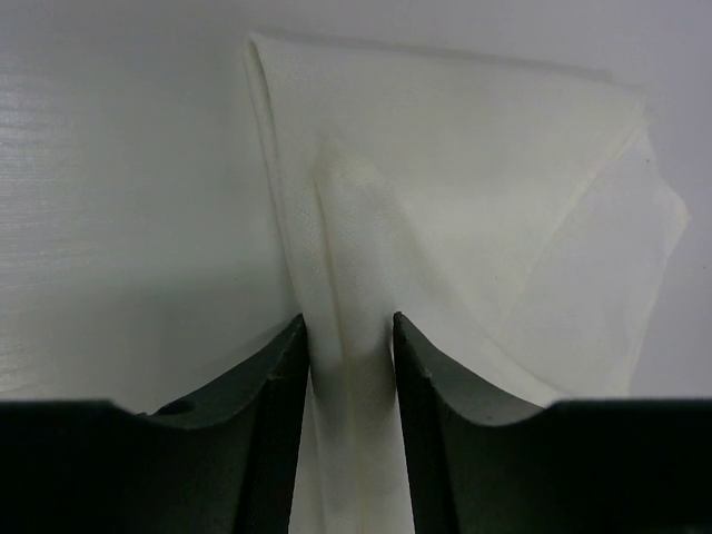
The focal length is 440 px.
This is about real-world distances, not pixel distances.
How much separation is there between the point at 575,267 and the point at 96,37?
0.25 meters

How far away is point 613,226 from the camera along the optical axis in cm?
27.6

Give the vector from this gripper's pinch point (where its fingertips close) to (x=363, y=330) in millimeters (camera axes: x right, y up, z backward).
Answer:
(5, -3, -14)

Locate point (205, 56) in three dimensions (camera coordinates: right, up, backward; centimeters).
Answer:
(-4.4, 6.2, -12.7)

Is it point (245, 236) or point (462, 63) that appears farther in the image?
point (462, 63)

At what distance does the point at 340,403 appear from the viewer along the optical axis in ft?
0.52

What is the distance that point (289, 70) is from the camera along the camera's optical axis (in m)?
0.14

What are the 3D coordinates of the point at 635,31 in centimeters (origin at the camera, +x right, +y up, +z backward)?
(18.1, 15.2, -27.7)

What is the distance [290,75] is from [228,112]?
2.6 cm

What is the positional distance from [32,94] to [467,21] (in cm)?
16.6

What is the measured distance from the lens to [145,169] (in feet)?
0.39

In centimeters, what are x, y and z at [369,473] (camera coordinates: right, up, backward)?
(0.6, -8.0, -16.9)

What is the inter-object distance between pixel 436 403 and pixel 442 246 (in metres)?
0.12

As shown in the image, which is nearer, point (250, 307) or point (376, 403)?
point (250, 307)

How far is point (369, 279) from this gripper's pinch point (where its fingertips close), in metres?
0.02

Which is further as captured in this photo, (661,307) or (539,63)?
(661,307)

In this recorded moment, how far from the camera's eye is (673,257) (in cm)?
33.7

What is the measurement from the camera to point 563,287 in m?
0.25

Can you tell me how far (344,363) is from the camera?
0.523 feet

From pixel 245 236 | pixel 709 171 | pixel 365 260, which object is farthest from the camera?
pixel 709 171

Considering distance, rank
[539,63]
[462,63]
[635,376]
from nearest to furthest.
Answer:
1. [462,63]
2. [539,63]
3. [635,376]

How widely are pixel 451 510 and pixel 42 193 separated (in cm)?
11.6

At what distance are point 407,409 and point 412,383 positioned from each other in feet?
0.05

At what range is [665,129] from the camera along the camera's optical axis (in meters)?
0.31

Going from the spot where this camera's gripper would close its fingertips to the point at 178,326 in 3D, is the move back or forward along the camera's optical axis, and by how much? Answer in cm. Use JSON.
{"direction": "back", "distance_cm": 2.1}

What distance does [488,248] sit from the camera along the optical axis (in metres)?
0.20

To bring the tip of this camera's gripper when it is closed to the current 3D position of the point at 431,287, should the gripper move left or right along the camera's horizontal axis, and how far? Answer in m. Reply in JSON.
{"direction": "right", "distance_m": 0.035}
